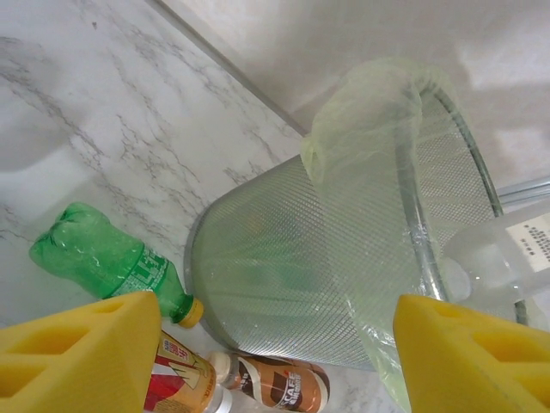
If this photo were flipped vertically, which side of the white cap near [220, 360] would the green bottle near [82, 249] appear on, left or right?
left
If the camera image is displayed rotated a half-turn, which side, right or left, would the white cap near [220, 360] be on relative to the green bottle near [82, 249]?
left
